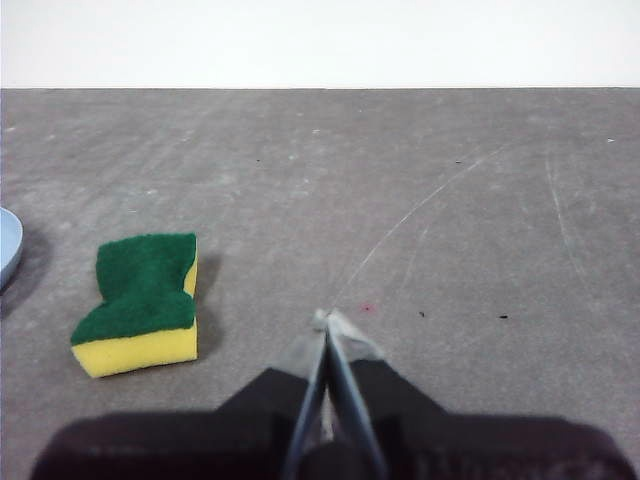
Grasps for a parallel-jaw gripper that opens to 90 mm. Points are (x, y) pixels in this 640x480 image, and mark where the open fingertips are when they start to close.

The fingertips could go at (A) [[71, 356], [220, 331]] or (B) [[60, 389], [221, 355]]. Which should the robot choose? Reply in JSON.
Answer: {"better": "A", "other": "off_balance"}

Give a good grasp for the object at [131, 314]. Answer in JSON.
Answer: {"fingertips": [[93, 295], [209, 301]]}

